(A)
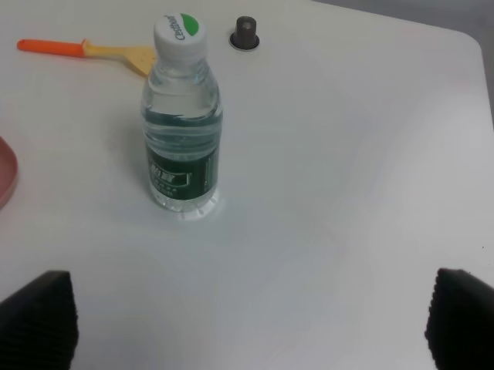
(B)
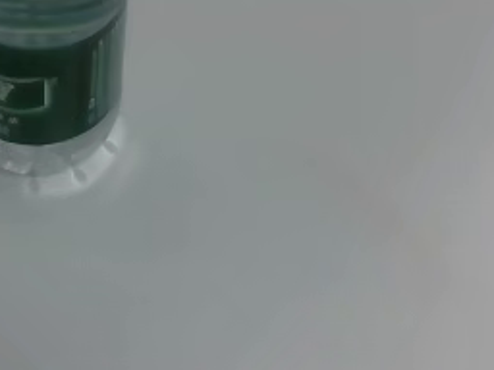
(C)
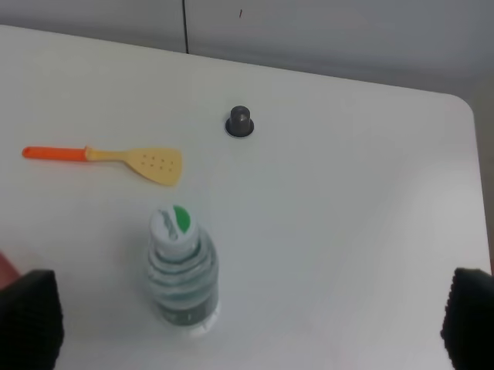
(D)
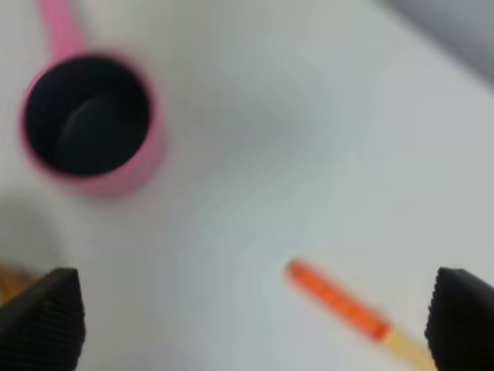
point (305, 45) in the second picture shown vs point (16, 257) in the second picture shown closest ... point (16, 257) in the second picture shown
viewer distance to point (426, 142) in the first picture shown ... 507 mm
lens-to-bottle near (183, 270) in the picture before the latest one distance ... 335 mm
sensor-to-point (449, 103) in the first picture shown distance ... 546 mm
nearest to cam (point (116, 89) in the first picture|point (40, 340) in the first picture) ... point (40, 340) in the first picture
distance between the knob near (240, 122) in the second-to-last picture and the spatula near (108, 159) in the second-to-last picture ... 155 mm
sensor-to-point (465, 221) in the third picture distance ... 531 mm
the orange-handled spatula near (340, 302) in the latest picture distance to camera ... 320 mm
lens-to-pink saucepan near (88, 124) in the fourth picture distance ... 344 mm
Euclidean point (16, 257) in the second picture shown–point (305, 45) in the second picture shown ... 147 mm
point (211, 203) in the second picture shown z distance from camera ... 425 mm
